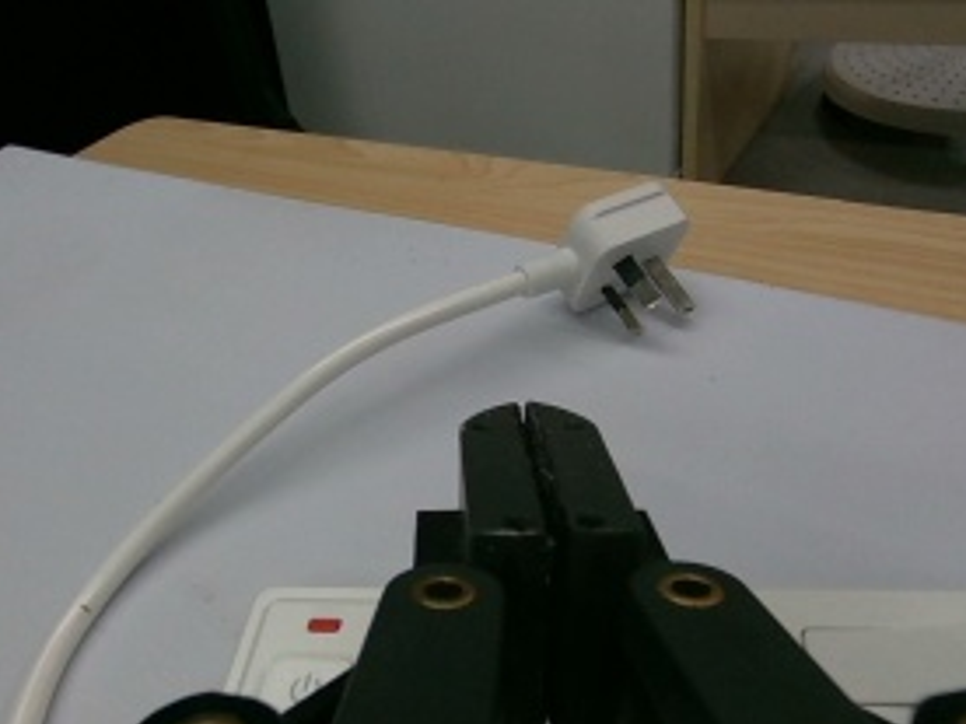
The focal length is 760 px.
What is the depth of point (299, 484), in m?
0.21
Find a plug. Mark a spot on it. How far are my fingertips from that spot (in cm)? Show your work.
Where the fingertips would meet: at (517, 463), depth: about 11.2 cm
Plug: at (610, 264), depth: about 22.5 cm
Ahead = object depth - fingertip depth = 22.5 - 11.2 = 11.3 cm
Right of the fingertips: about 3.6 cm
Down from the fingertips: about -5.2 cm
Straight-line distance = sqrt(ahead^2 + right^2 + down^2) = sqrt(11.3^2 + 3.6^2 + (-5.2)^2) = 12.9 cm
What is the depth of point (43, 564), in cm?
20.8
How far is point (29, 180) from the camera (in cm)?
42.5
